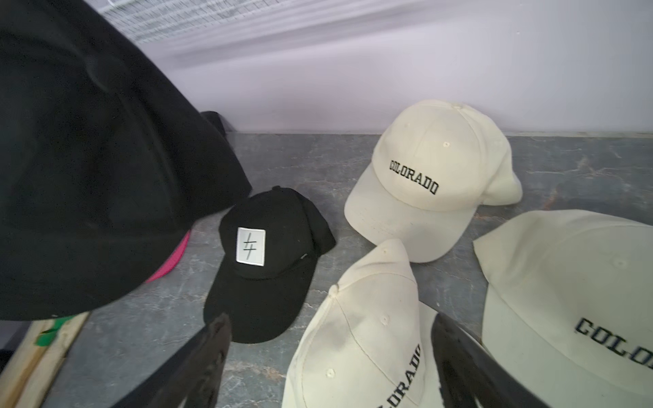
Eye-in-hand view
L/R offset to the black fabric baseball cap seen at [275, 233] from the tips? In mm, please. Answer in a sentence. To line the gripper up with the black fabric baseball cap seen at [275, 233], it needs to move 76 mm left.
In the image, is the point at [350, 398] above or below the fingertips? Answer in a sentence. The point at [350, 398] appears below the fingertips in the image.
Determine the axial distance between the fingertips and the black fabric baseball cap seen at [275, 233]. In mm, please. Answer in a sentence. The approach depth from the fingertips to the black fabric baseball cap seen at [275, 233] is about 205 mm.
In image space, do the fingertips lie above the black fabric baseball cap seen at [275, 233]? No.
